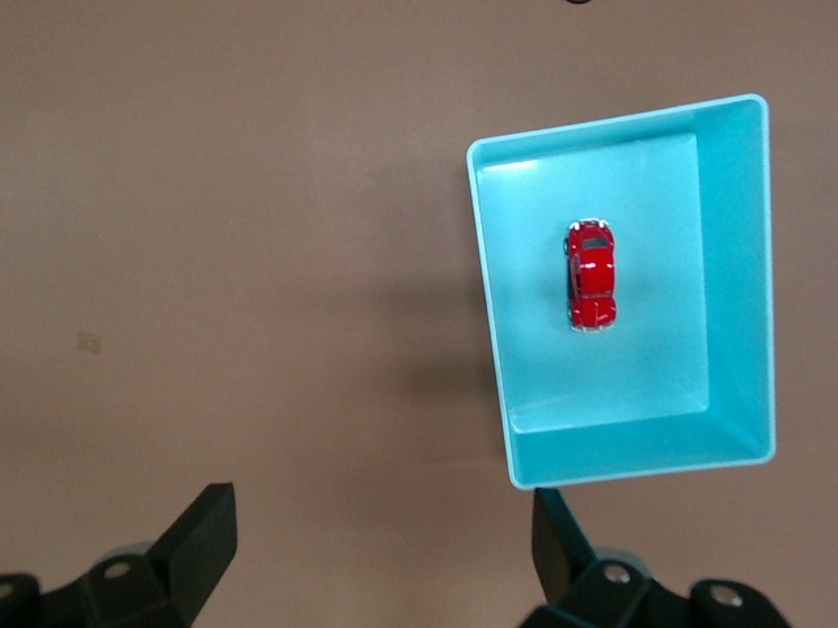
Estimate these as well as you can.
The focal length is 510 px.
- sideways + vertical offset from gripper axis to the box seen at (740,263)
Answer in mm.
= right 307; up 73
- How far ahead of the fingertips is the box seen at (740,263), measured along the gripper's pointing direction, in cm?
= 30.7
